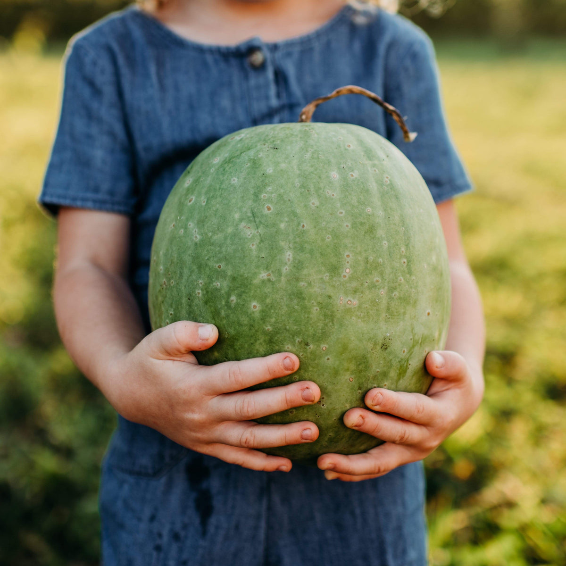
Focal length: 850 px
Operator: How wide is the green watermelon seen at 307,264 from the gripper's point of view?
Robot: 0.165 metres.
